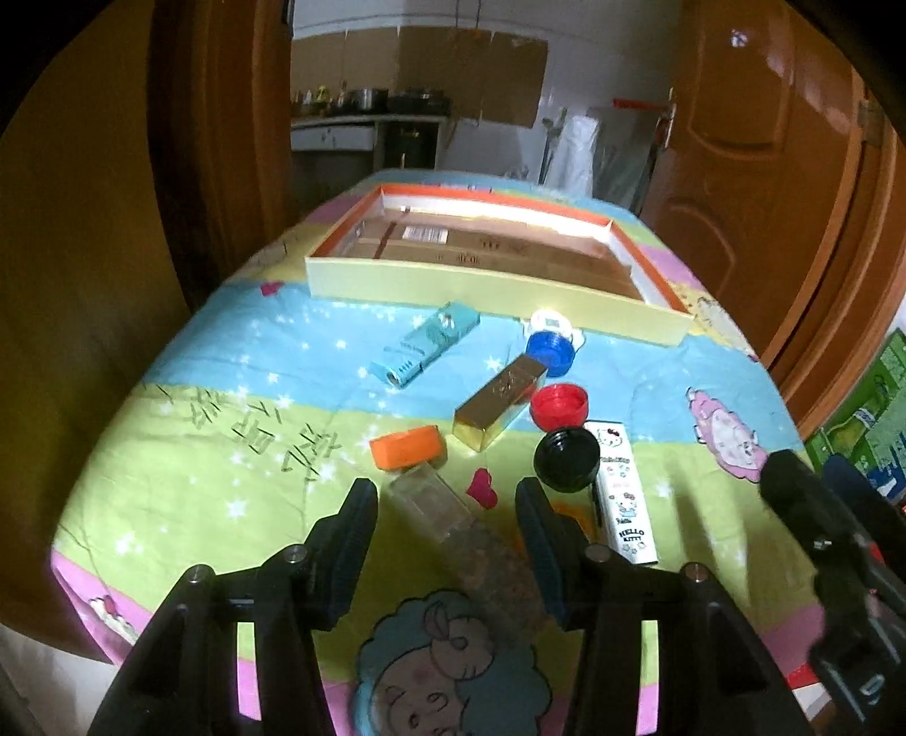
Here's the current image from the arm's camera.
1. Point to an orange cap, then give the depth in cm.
x=405, y=448, 13.9 cm
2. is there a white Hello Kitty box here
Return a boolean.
true
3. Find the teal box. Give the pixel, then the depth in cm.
x=425, y=346, 19.9 cm
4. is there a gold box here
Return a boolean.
true
